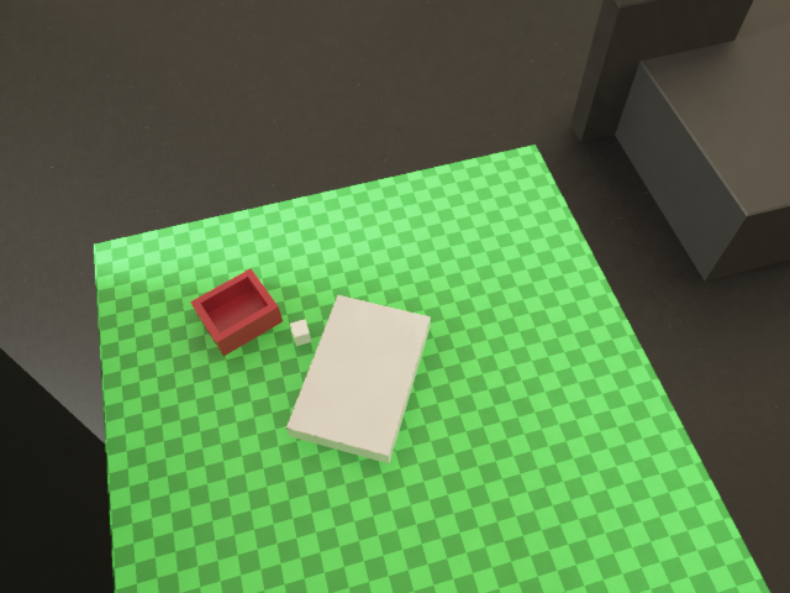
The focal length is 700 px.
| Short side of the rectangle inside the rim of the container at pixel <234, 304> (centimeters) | 5.0 |
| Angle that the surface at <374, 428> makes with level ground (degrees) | 0 |
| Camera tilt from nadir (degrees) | 32 |
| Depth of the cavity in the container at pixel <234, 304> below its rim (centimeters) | 2.7 |
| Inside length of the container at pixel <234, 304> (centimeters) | 6.4 |
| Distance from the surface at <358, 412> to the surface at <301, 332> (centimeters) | 12.2 |
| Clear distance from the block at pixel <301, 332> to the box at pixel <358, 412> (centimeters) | 1.6 |
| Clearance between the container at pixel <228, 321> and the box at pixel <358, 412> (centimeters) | 5.9 |
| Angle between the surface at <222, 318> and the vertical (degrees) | 90 |
